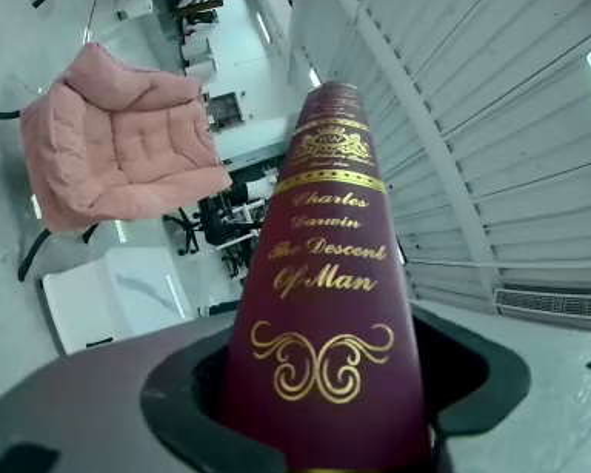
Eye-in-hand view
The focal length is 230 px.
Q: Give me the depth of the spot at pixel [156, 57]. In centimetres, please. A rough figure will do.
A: 300 centimetres or so.
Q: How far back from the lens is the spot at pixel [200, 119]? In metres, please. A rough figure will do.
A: 1.10 metres, roughly.
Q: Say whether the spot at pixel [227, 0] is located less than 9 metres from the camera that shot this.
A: yep
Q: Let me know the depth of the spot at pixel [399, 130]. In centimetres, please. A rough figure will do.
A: Roughly 246 centimetres from the viewpoint.
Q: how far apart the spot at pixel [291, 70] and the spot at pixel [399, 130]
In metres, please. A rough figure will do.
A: My estimate is 3.16 metres.
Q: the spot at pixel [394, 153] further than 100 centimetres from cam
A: yep
